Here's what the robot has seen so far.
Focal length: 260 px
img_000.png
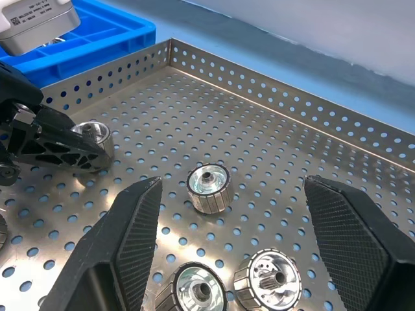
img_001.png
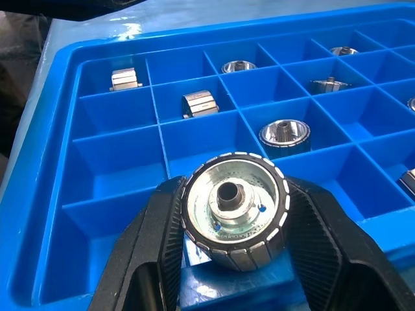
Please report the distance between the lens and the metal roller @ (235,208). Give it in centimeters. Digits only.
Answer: 8.0
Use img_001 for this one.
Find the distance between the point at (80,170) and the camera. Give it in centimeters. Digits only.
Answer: 15.4
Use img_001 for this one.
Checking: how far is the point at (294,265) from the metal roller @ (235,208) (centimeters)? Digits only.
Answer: 2.6
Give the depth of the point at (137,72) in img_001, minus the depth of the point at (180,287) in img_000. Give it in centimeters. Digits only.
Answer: 8.6
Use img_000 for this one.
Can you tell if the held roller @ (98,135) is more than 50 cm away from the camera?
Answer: nope
